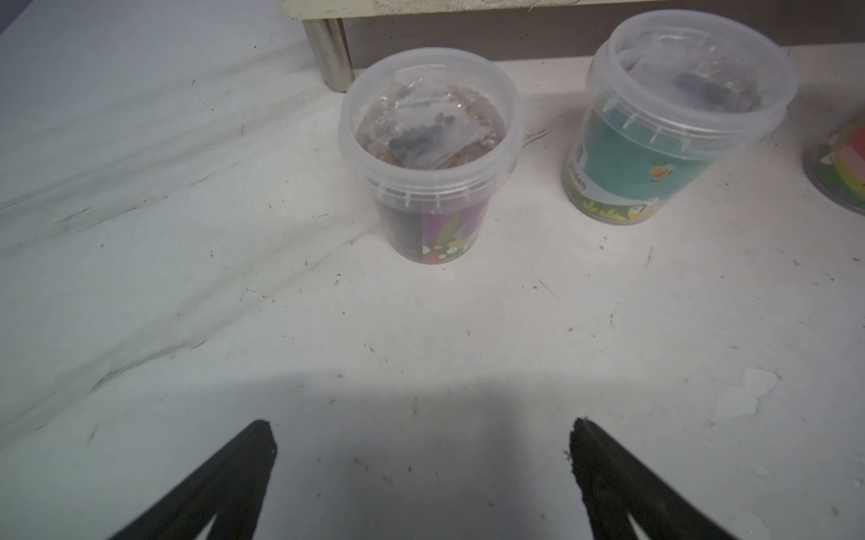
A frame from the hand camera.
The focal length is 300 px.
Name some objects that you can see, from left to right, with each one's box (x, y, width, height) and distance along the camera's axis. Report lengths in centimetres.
1. clear plastic cup: [338, 48, 186, 216], 12.5 cm
2. small clear plastic bag: [366, 77, 121, 93], 11.7 cm
3. clear plastic cup: [563, 10, 235, 215], 11.8 cm

